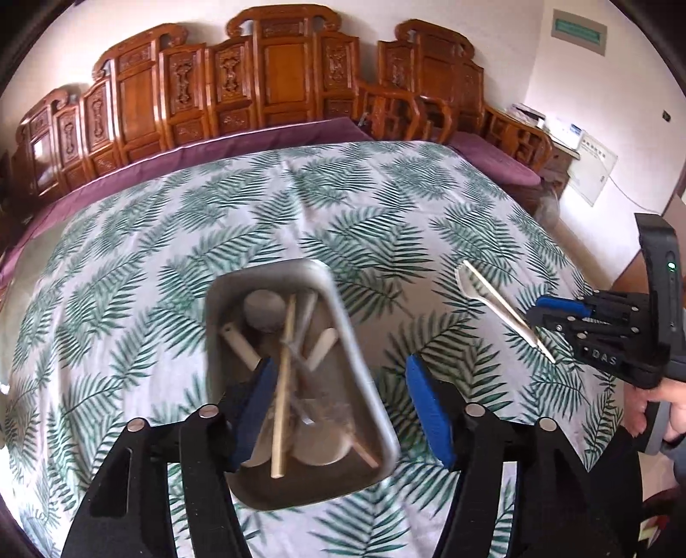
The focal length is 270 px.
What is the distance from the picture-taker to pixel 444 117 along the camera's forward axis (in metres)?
0.726

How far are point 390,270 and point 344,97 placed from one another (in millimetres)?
1117

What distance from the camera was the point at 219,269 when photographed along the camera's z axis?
1.029 feet

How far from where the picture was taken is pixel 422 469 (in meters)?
0.181

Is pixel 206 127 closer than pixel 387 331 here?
No

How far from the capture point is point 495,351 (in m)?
0.262

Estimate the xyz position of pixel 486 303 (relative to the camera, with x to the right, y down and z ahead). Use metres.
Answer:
(0.184, 0.030, 0.304)

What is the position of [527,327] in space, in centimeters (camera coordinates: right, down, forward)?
(24.1, 5.9, 28.2)

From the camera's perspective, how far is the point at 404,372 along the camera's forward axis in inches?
9.62

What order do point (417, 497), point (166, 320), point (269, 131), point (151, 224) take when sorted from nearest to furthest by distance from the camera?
point (417, 497) < point (166, 320) < point (151, 224) < point (269, 131)

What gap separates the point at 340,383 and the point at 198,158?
0.958 m

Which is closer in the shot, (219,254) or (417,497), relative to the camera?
(417,497)

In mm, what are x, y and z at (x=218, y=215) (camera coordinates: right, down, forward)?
(-202, -105, 390)

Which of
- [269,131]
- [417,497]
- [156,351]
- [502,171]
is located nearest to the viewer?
[417,497]

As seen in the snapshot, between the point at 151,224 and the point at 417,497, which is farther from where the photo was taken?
the point at 151,224

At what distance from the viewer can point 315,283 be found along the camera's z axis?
28.0 cm

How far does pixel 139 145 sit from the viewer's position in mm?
847

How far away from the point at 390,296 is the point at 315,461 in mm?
198

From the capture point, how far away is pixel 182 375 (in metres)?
0.220

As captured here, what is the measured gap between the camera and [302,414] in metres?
0.183

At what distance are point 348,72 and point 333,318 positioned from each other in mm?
1245

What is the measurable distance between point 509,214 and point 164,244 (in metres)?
0.650

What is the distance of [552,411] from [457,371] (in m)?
0.145
